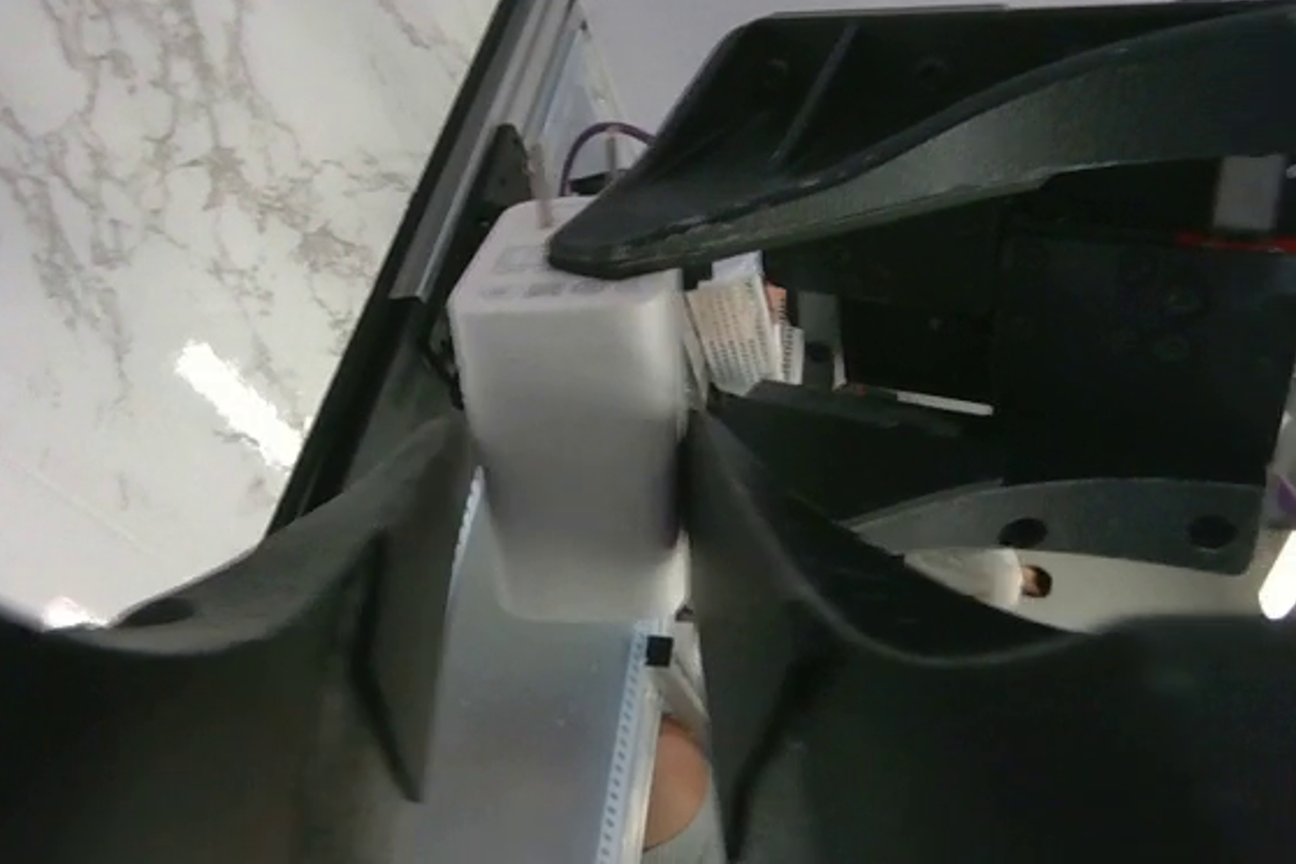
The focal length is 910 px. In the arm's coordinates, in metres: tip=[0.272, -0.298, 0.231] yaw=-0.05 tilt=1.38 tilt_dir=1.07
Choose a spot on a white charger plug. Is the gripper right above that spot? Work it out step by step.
White charger plug: pixel (571, 360)
Where the gripper would land: left of the picture
Offset right in the picture ≈ -0.019 m (measured parallel to the ground, though from here the point appears right of the landing spot)
Offset up in the picture ≈ 0.007 m
Picture right, in the arm's axes = (cos(yaw), sin(yaw)) = (cos(-0.05), sin(-0.05)) = (0.999, -0.050)
Picture up, in the arm's axes = (-sin(yaw), cos(yaw)) = (0.050, 0.999)
Move = offset right × picture right + offset up × picture up = -0.019 × (0.999, -0.050) + 0.007 × (0.050, 0.999) = (-0.019, 0.008) m
Target = tip + move = (0.272, -0.298) + (-0.019, 0.008) = (0.253, -0.290) m
Length of the move = √((-0.019)² + 0.008²) = 0.021 m
Lined up (within 0.02 m)? 0.021 ≥ 0.02, so no
